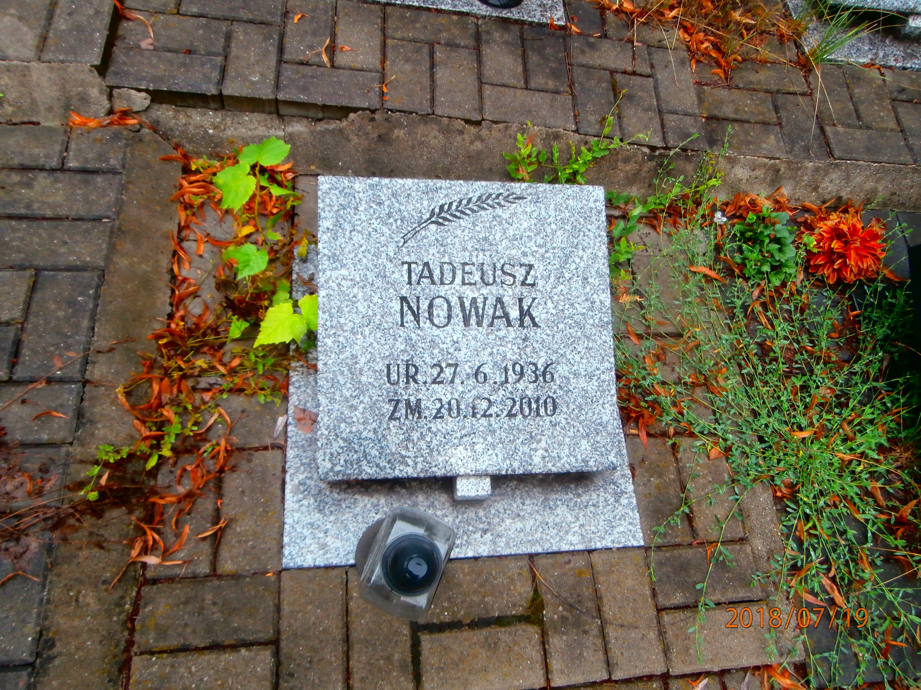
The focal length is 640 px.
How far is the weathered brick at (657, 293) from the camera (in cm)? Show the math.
Edges: (649, 253), (652, 333)
Real size ≈ 17.5 cm
Size in pixels = √((652 - 649)² + (333 - 253)²) = 80 px
Distance = focal length · real size / size in pixels = 640 · 17.5 / 80 = 140.0 cm
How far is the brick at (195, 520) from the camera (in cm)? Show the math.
Edges: (217, 480), (169, 578)
Real size ≈ 18.3 cm
Size in pixels = √((217 - 169)² + (578 - 480)²) = 109 px
Distance = focal length · real size / size in pixels = 640 · 18.3 / 109 = 107.4 cm
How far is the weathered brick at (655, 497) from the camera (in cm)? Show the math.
Edges: (649, 438), (671, 544)
Real size ≈ 20.6 cm
Size in pixels = √((671 - 649)² + (544 - 438)²) = 108 px
Distance = focal length · real size / size in pixels = 640 · 20.6 / 108 = 122.1 cm
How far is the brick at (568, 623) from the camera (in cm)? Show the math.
Edges: (561, 553), (580, 683)
Real size ≈ 22.0 cm
Size in pixels = √((580 - 561)² + (683 - 553)²) = 131 px
Distance = focal length · real size / size in pixels = 640 · 22.0 / 131 = 107.5 cm
